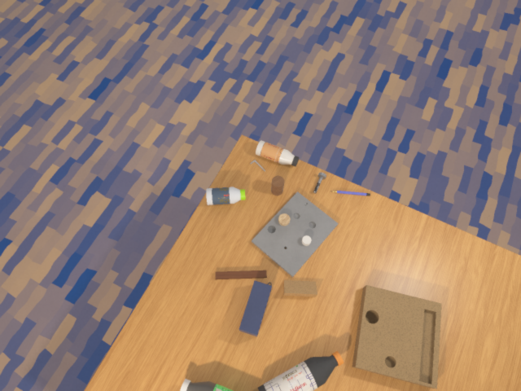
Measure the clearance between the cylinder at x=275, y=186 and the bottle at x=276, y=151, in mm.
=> 60
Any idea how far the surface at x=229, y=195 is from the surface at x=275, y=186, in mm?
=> 128
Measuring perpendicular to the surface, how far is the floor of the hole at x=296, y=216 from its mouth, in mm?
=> 6
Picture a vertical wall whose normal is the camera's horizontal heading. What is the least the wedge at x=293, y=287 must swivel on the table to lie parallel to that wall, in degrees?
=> 2
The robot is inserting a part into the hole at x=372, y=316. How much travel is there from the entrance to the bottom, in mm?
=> 32
